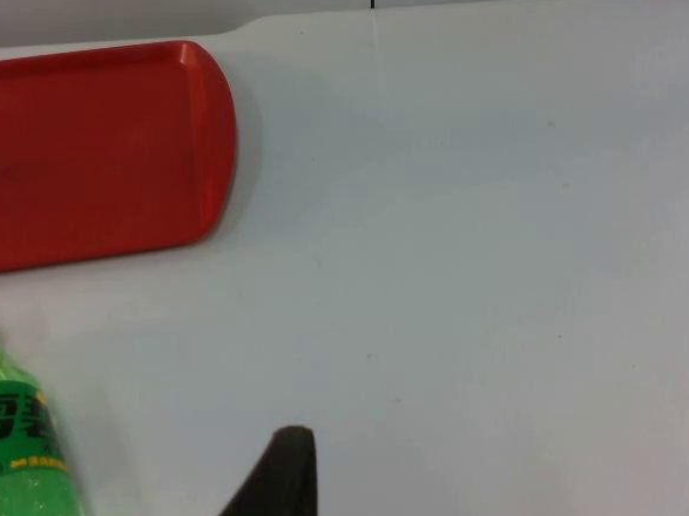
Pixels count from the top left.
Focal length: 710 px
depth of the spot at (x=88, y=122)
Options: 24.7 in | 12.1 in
24.7 in
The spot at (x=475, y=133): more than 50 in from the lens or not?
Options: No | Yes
No
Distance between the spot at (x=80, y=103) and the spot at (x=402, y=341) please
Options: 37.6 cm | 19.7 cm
37.6 cm
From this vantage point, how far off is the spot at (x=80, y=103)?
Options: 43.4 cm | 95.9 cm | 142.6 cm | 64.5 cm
64.5 cm
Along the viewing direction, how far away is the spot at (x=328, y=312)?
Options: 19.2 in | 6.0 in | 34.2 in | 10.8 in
19.2 in
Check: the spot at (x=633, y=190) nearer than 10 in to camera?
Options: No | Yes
No
